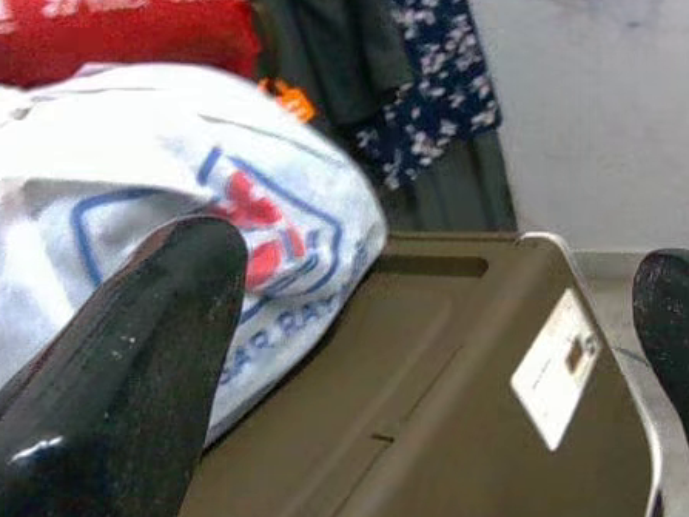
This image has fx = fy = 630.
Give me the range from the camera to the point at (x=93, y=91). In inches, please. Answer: Depth: 15.6 in.
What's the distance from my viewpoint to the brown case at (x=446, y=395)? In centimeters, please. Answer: Somewhere near 32.9 cm.
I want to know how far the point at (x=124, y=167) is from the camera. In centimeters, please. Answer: The depth is 33.2 cm.
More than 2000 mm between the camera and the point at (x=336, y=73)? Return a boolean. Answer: False
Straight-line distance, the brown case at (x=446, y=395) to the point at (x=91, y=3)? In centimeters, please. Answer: Just about 34.0 cm.
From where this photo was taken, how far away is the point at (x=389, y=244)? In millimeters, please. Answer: Looks like 500 mm.
